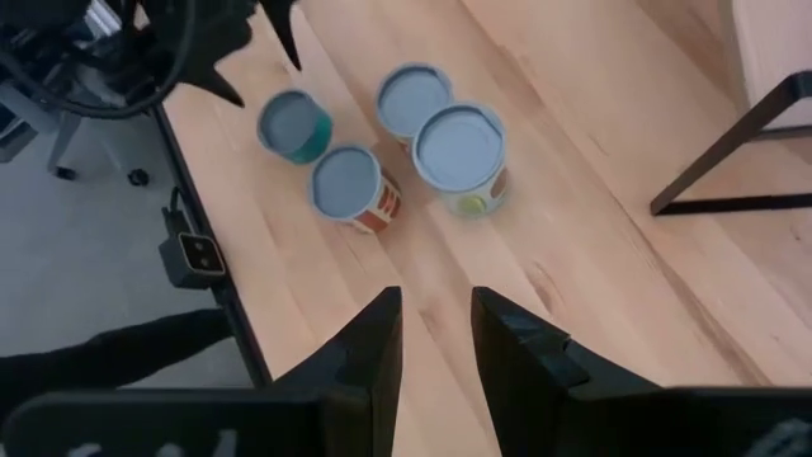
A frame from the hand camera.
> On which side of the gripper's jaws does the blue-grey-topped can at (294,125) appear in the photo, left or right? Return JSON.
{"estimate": "left"}
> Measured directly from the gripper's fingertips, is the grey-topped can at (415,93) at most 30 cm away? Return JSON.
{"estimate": true}
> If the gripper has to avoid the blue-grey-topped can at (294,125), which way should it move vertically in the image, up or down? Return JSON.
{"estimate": "down"}
